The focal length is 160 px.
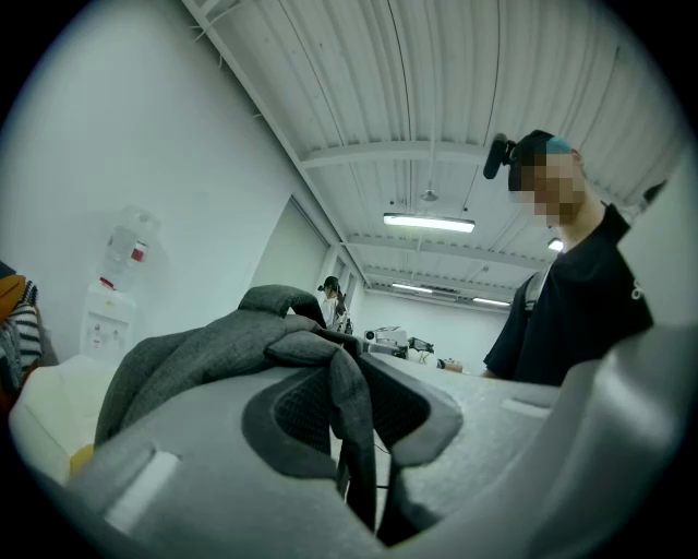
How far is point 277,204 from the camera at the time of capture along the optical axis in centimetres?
174.4

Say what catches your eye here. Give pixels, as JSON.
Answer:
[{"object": "backpack strap", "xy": [351, 420]}]

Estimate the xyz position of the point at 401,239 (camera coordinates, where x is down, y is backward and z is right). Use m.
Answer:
(-0.701, -2.996, 0.997)

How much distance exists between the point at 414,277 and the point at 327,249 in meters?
2.247

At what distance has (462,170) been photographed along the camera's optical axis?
1.393 metres

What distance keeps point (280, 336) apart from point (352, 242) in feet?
10.658

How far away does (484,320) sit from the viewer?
3732 millimetres

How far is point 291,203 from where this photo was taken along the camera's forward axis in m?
2.209

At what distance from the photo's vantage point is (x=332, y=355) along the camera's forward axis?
3.73 inches

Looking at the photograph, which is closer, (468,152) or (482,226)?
(468,152)

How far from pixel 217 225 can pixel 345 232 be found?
7.603 ft

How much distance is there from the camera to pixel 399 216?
1.950 meters

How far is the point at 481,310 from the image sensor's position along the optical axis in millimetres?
3826

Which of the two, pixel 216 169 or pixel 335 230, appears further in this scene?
pixel 335 230

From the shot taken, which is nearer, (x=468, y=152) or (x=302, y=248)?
(x=468, y=152)

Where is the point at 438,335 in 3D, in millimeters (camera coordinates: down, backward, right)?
(1591, -3980, 2416)

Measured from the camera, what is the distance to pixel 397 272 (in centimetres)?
410.4

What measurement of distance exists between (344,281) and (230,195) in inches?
120.89
